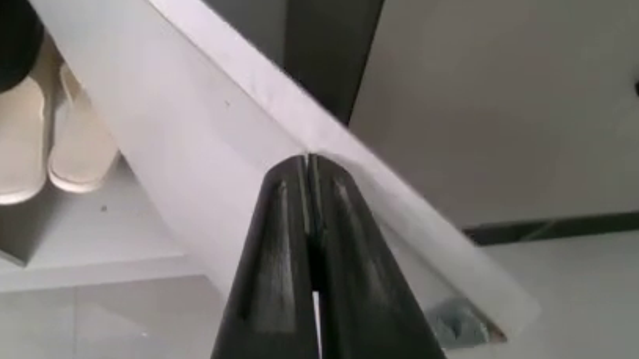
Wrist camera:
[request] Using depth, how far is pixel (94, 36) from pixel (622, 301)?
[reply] 108.2 cm
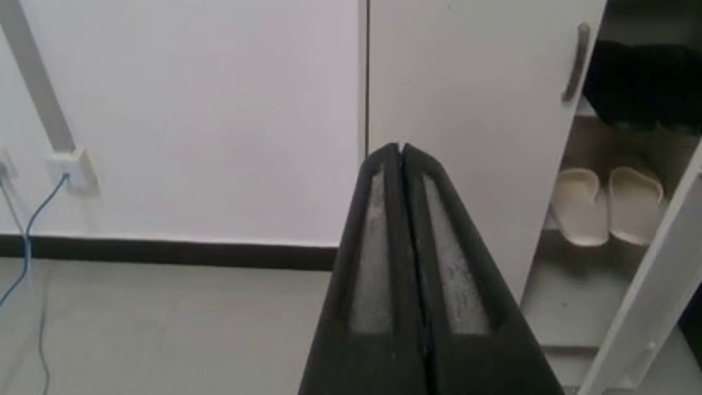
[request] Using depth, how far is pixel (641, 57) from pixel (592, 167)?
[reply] 23.9 cm
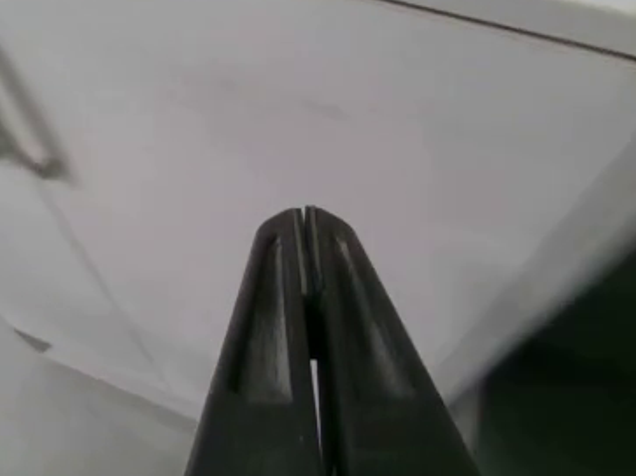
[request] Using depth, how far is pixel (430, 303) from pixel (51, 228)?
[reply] 29.7 cm
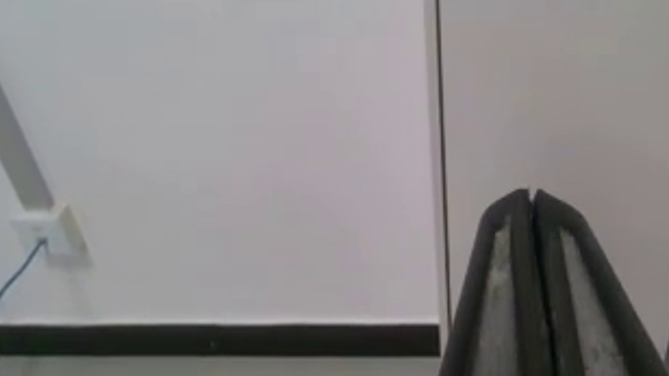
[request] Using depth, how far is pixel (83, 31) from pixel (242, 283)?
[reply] 46.5 cm
